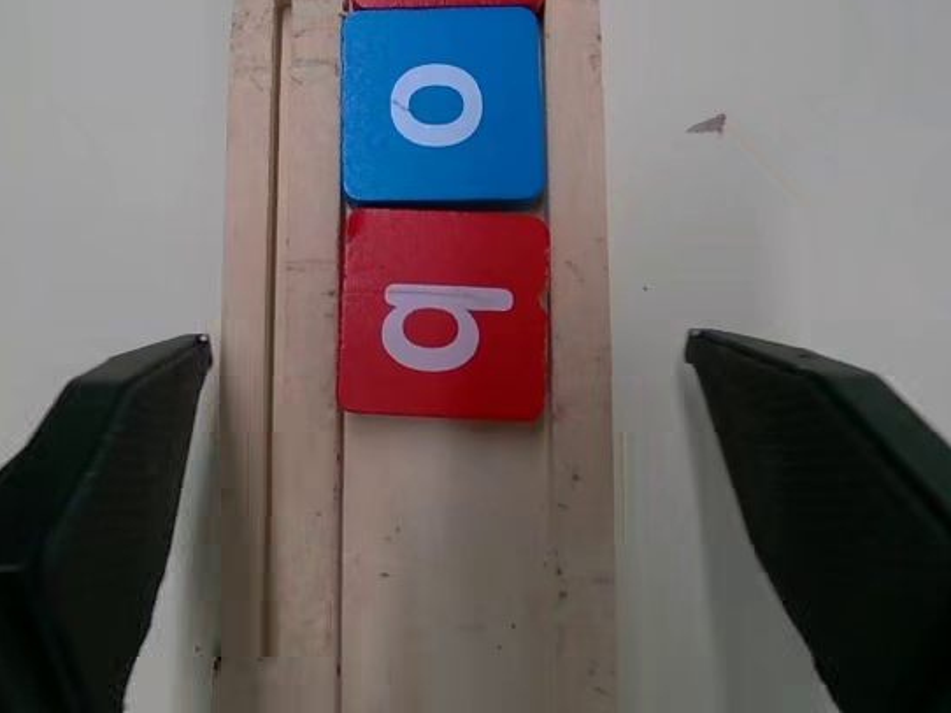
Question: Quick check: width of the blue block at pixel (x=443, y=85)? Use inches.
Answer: 1.3

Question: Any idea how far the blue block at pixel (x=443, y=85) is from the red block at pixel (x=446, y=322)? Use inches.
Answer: 1.5

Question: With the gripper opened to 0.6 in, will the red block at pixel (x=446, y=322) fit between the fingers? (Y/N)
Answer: N

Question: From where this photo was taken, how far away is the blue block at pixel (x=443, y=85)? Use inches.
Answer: 4.4

